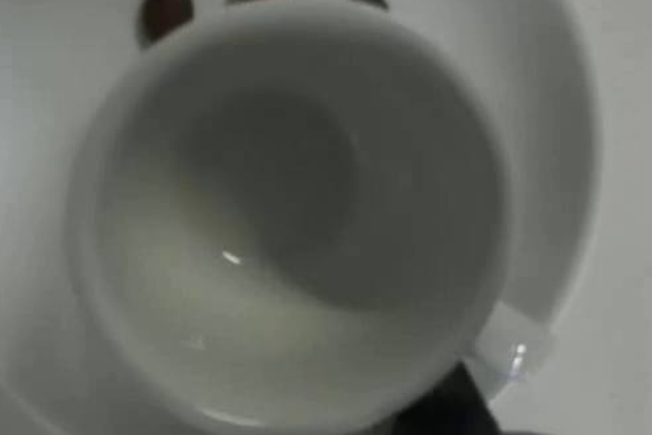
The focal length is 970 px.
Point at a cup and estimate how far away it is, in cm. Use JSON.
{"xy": [293, 197], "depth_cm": 18.0}
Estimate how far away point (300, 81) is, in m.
0.17
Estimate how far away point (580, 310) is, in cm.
19.9
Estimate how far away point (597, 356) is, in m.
0.20
